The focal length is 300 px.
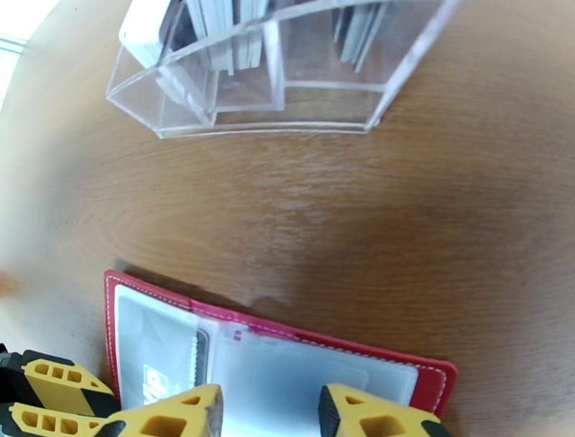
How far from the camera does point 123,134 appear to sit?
0.140m

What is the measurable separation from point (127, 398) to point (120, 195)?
11.1cm

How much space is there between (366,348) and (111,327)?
0.421 feet

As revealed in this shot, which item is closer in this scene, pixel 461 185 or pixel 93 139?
pixel 461 185

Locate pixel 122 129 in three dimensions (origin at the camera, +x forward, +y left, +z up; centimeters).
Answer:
(14.0, 8.8, 5.9)

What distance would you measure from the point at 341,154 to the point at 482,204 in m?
0.051

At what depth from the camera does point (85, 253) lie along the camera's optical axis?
0.153m

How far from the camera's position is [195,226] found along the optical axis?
12.0 cm

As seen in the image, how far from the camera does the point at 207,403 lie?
7.2cm

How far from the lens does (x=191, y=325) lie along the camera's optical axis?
0.114 metres

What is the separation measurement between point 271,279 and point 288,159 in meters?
0.043

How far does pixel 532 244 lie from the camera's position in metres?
0.073

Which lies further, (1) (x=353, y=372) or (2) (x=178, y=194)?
(2) (x=178, y=194)

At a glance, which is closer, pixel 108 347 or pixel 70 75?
pixel 108 347

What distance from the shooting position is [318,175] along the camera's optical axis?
0.332 ft

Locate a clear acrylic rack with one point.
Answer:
(302, 108)

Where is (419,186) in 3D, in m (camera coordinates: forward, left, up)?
(0.088, -0.043, 0.016)

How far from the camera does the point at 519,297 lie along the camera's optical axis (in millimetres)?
74
